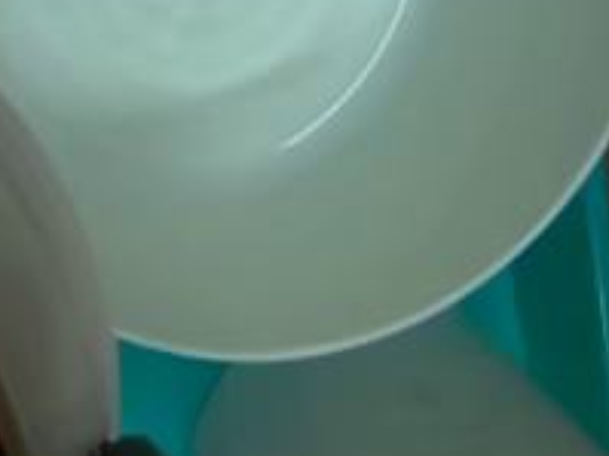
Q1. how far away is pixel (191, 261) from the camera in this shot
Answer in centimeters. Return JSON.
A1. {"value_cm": 16.1}

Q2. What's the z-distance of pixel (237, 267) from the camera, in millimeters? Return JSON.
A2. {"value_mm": 165}

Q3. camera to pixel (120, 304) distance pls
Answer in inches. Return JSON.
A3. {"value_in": 5.7}

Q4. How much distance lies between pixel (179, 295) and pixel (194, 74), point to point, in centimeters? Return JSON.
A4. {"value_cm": 5.0}

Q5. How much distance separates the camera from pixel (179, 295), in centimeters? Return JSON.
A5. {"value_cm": 15.4}

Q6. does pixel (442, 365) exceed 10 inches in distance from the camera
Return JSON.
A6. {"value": false}

